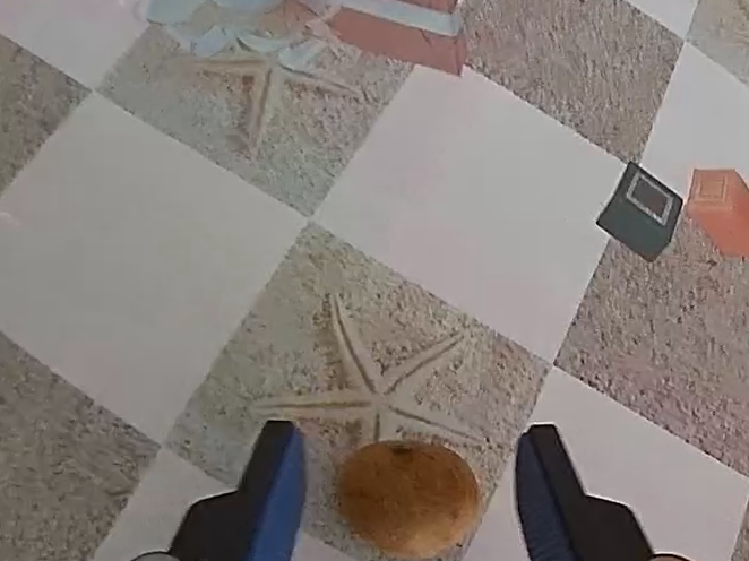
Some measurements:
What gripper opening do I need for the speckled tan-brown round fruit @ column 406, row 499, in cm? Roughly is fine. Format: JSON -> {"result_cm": 3}
